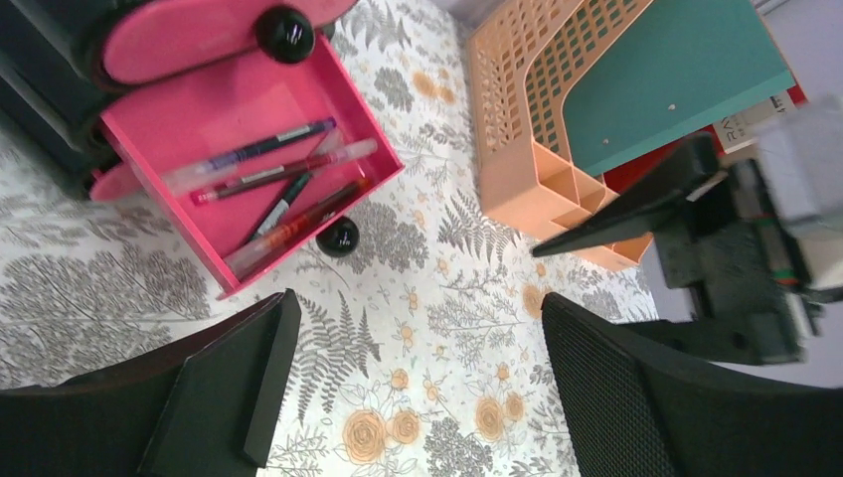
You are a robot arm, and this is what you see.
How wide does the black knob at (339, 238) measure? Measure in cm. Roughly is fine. 3 centimetres
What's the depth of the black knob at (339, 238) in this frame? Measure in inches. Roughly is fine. 11 inches
